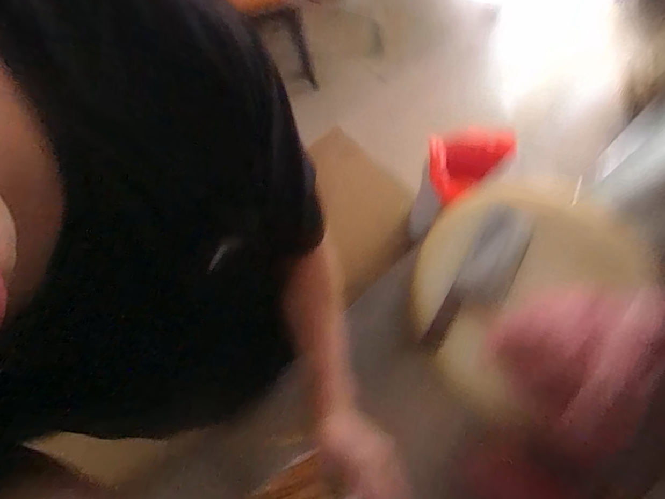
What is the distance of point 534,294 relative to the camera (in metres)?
0.598

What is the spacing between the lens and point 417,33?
246.2 cm

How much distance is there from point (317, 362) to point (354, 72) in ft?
5.858

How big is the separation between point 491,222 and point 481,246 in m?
0.046

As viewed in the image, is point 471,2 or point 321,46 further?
point 471,2

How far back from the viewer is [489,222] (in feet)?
2.113

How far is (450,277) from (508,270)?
0.097 metres

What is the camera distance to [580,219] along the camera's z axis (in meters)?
0.590

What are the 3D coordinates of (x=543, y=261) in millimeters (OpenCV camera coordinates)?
(358, 20, 605)

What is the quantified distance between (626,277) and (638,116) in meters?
1.551

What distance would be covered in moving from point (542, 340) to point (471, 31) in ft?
7.300

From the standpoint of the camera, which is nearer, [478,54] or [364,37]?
[364,37]

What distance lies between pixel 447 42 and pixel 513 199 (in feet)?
7.000

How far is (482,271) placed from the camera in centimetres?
63.4

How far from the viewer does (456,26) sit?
221.0 centimetres

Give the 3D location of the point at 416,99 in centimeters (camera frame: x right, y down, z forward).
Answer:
(61.8, -110.7, 263.8)

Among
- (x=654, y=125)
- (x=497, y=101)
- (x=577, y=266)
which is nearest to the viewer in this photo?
(x=577, y=266)

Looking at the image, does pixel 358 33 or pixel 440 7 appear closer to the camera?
pixel 358 33

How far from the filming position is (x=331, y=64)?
185.0 cm

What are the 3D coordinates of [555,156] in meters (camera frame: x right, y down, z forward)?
(1.324, -0.550, 2.114)

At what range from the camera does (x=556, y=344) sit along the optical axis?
55.9cm

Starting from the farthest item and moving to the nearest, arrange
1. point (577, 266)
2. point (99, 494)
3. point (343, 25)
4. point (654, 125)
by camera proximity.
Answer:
point (343, 25), point (654, 125), point (577, 266), point (99, 494)

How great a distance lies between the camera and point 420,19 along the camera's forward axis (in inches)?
93.48
